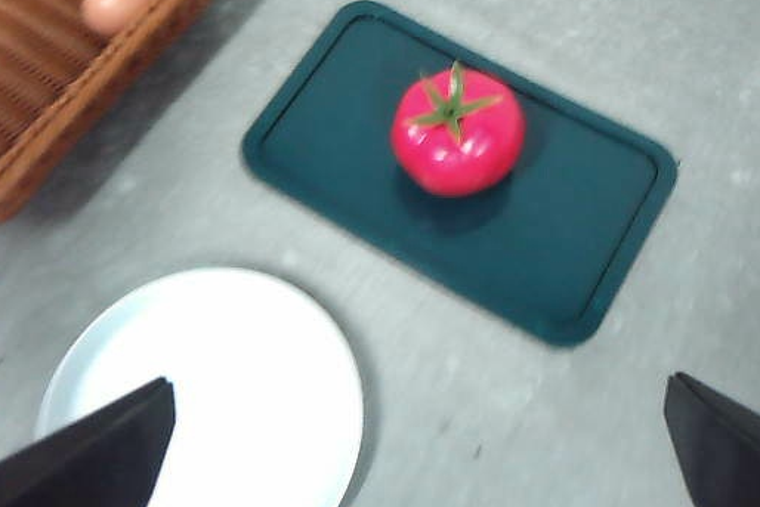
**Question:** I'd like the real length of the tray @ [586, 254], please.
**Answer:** 26.5cm

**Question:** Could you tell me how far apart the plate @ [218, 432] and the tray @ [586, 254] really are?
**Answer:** 25.2cm

